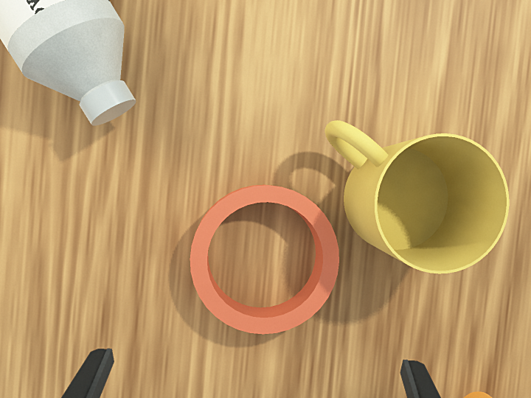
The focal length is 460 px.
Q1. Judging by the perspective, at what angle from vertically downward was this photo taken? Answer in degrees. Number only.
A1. 6

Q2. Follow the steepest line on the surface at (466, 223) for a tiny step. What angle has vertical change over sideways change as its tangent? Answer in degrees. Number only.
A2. 88

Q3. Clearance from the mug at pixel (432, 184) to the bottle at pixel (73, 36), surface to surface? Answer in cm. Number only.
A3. 11.7

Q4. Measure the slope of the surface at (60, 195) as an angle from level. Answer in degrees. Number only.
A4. 0

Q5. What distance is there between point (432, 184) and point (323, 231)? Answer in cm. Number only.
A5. 8.9

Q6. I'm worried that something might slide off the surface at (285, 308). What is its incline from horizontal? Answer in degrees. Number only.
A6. 90

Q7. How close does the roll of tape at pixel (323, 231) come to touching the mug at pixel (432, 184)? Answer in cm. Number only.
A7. 1.6

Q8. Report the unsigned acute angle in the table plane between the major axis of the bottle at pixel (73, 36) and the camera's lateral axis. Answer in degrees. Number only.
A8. 59

